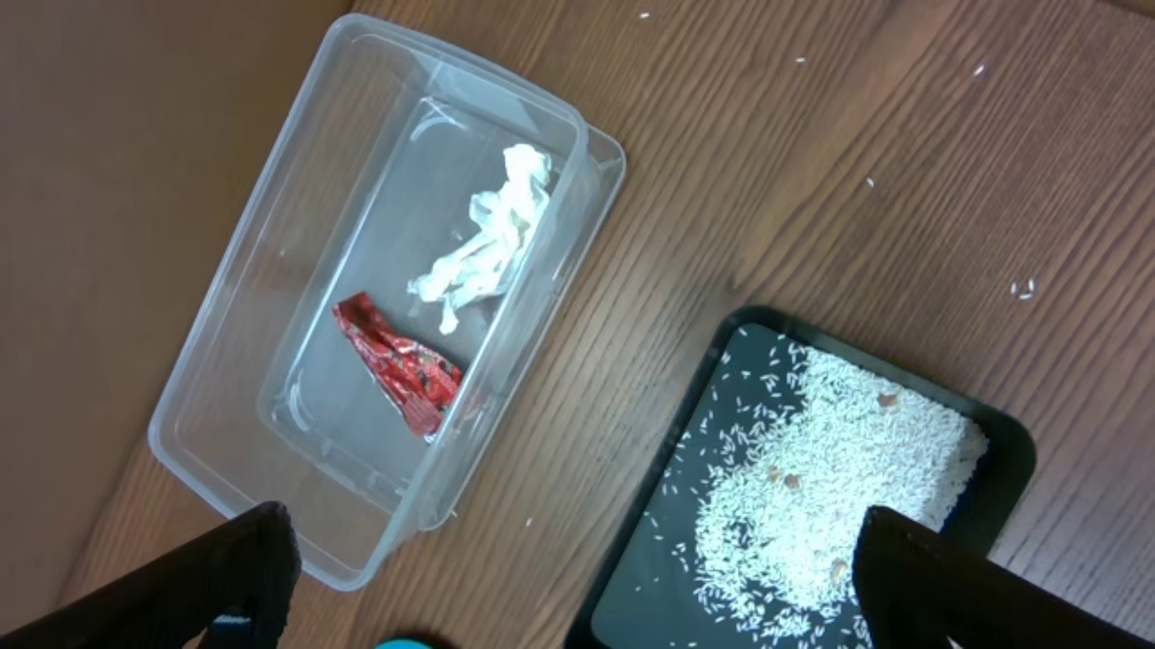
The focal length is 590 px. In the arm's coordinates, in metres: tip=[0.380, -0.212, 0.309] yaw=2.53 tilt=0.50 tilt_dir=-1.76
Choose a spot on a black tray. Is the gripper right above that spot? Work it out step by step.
Black tray: at (1004, 469)
Where the gripper would land: (674, 383)
Gap right in the image ≈ 0.193 m
Gap up in the image ≈ -0.045 m
Image right, in the arm's axes = (cos(yaw), sin(yaw)) = (cos(2.53), sin(2.53)) = (-0.819, 0.574)
Image up, in the arm's axes = (-sin(yaw), cos(yaw)) = (-0.574, -0.819)
Move = gap right * image right + gap up * image up = 0.193 * (-0.819, 0.574) + (-0.045) * (-0.574, -0.819) = (-0.132, 0.148) m
Goal = tip + move = (0.380, -0.212) + (-0.132, 0.148) = (0.248, -0.064) m
Distance to move = sqrt((-0.132)^2 + 0.148^2) = 0.198 m
Lined up (within 0.02 m)? 0.198 >= 0.02, so no
